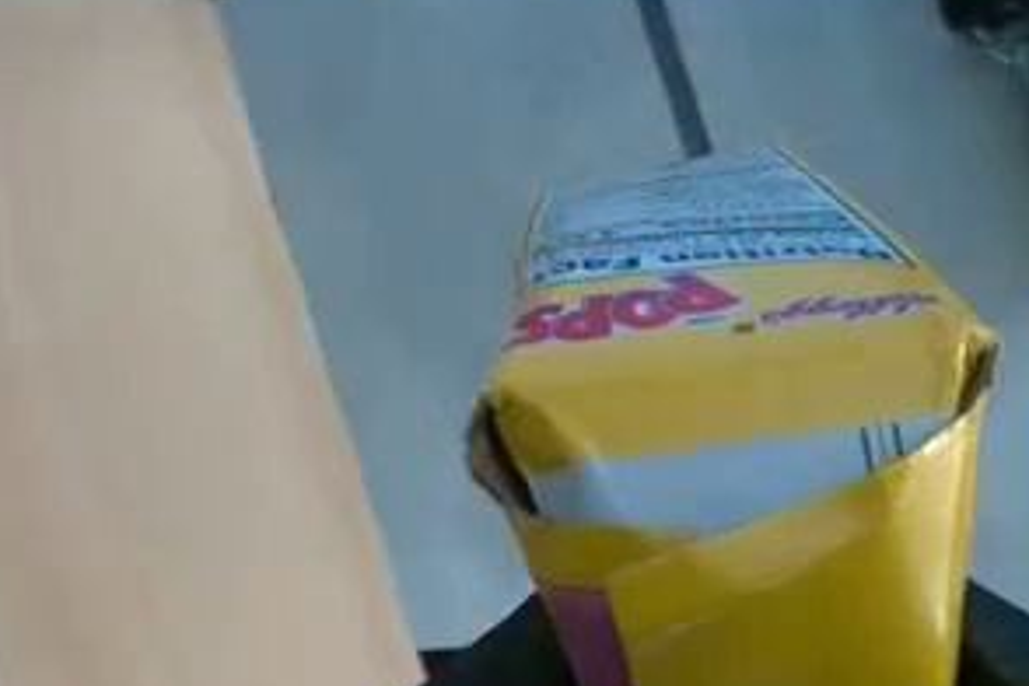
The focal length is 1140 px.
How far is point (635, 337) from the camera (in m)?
0.08
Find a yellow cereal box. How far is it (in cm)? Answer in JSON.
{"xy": [743, 554], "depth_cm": 7.0}
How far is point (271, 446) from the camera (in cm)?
32.5
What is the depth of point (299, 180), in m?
1.45
